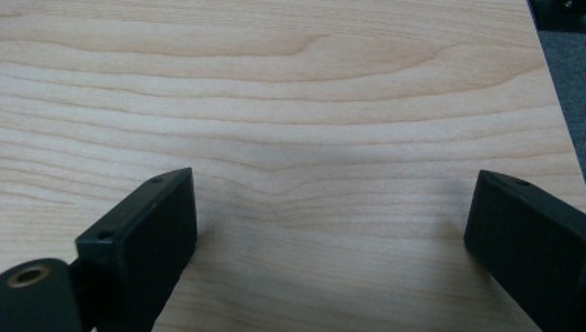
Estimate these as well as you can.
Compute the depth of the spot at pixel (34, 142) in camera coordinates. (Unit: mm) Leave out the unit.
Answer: 119
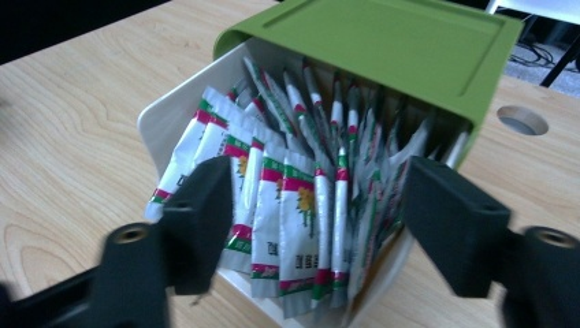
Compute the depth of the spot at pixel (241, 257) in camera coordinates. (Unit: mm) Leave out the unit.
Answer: 150
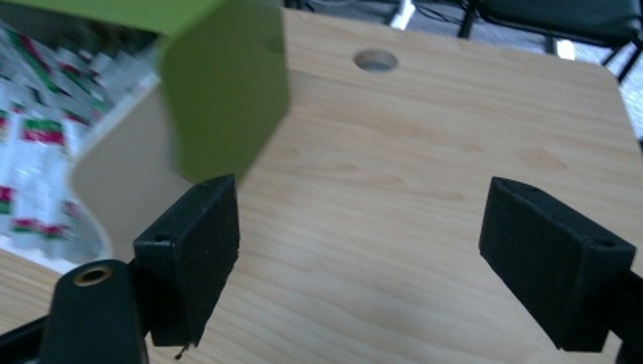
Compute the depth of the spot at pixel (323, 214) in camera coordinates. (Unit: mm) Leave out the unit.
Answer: 249
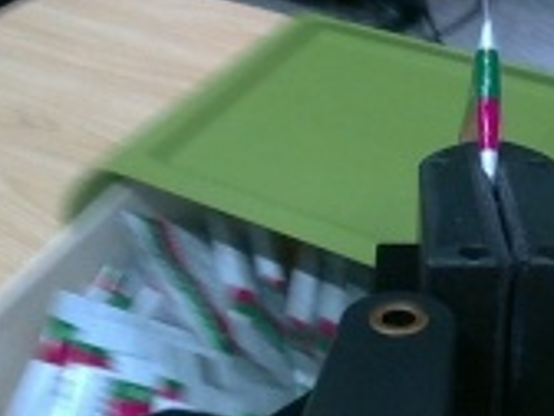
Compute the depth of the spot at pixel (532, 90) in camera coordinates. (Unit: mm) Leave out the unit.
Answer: 256
